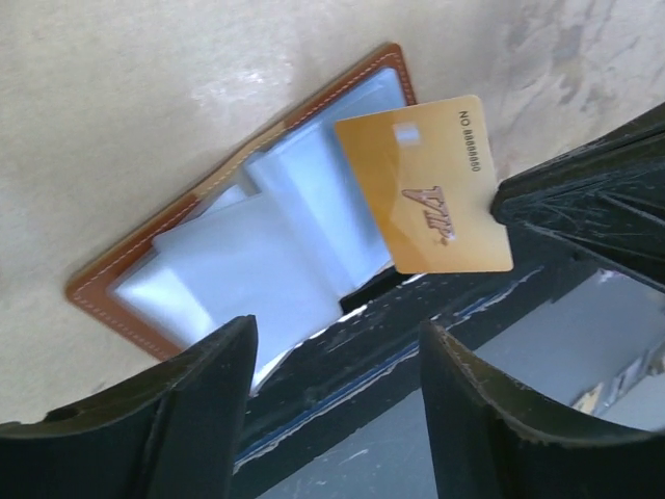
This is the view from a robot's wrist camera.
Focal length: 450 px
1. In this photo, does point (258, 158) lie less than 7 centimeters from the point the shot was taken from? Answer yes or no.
no
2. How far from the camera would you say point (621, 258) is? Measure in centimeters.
around 15.7 centimeters
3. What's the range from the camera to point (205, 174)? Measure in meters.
around 0.171 meters
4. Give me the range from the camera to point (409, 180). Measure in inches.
around 6.7 inches
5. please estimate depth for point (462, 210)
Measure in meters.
around 0.171 meters
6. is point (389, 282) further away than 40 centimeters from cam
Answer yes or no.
no
